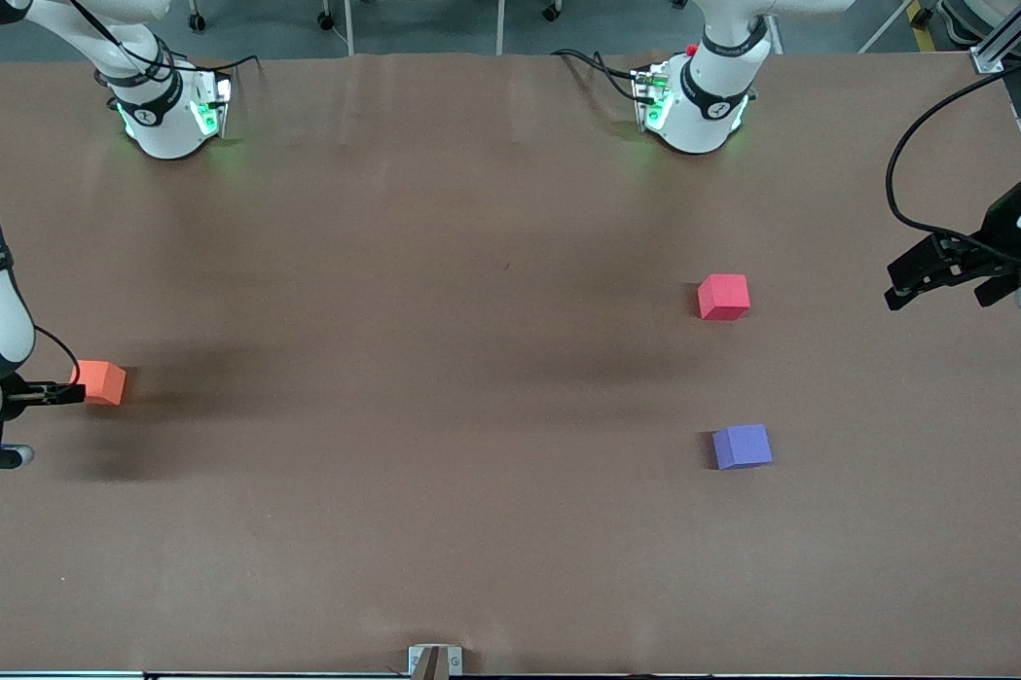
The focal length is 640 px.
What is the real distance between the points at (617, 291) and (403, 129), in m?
0.54
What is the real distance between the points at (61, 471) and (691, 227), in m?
1.20
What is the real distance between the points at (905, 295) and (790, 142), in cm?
79.5
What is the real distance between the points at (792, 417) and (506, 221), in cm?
61.0
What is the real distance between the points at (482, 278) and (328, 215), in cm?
32.4
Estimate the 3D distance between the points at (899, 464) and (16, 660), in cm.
142.6
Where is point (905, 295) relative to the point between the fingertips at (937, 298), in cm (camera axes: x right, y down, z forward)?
-5.0, -0.1, -2.4
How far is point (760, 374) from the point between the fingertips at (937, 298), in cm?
47.5
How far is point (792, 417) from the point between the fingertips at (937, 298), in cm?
48.0
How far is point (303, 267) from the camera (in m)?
1.20
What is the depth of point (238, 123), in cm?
132.8
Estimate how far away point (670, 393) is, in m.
1.10
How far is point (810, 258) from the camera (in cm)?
119.6
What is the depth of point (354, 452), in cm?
107.7
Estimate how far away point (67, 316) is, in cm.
117.3
